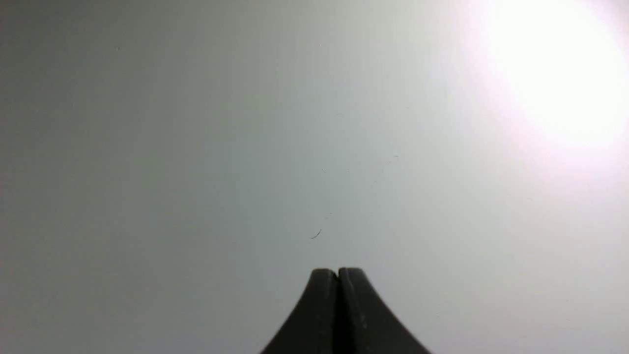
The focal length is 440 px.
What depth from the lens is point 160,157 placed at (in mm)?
385

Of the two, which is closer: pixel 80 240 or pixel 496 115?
pixel 80 240

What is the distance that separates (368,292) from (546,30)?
50.3 cm

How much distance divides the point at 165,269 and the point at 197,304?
1.51 inches

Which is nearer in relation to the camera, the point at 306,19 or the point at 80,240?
the point at 80,240

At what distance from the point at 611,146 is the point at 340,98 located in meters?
0.288

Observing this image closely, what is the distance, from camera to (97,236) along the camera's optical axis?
14.06 inches

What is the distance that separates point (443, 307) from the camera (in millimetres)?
389

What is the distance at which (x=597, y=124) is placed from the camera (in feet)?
1.544

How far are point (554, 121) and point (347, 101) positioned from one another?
0.718 feet

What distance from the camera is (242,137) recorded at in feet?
1.321

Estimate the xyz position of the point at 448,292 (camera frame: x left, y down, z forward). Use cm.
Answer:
(-11.0, 9.5, 39.4)

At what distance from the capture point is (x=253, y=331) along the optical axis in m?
0.353

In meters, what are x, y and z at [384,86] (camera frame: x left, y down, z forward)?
(-0.060, -0.098, 0.444)

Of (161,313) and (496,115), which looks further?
(496,115)

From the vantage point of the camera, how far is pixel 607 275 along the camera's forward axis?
1.396 ft

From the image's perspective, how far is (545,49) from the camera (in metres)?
0.489

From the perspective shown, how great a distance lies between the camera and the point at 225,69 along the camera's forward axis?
0.421m

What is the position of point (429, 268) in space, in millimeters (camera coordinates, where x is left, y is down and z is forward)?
(-94, 74, 397)

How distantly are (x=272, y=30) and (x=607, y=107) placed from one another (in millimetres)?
362

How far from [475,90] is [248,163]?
0.802ft
